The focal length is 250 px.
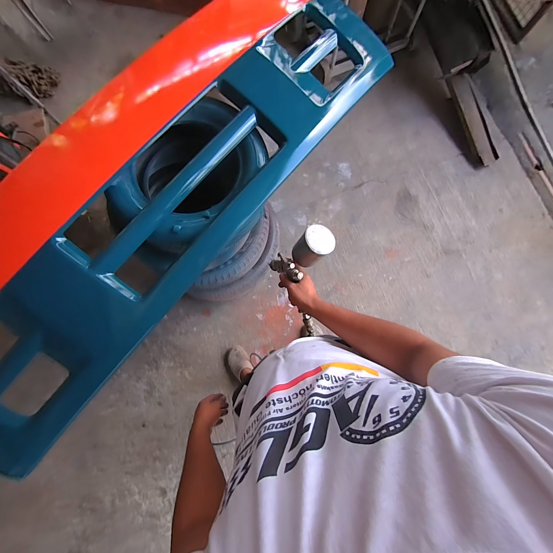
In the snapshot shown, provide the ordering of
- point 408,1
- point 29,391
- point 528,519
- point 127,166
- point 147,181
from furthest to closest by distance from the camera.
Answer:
point 408,1
point 29,391
point 147,181
point 127,166
point 528,519

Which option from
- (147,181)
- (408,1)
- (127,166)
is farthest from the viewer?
(408,1)

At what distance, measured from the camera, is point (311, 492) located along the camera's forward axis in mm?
207

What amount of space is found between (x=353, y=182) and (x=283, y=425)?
63.64 inches

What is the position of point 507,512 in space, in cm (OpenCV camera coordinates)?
(13.7, 14.0, 14.8)

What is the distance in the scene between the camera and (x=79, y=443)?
124.6cm

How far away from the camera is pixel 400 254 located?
1514mm

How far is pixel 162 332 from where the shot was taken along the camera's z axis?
1.371m

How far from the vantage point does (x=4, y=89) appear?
5.271 feet

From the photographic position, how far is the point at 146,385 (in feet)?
4.328

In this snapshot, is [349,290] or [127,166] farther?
[349,290]

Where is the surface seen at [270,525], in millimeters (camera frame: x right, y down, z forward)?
(-5, 199, 199)

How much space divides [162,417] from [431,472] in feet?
4.678

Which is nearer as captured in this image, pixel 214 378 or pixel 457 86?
pixel 214 378

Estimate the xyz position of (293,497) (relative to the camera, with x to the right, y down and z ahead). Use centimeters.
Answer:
(1.4, 18.8, 21.2)

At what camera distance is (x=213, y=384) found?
1329 millimetres

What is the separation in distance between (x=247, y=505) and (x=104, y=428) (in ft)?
4.744

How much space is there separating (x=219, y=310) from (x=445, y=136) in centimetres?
187.4

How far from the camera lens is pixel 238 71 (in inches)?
36.69

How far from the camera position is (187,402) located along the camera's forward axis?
1.304 metres

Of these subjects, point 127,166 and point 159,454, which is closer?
point 127,166

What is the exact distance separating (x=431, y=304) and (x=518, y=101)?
166.1 cm

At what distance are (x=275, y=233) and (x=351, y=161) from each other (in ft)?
2.642
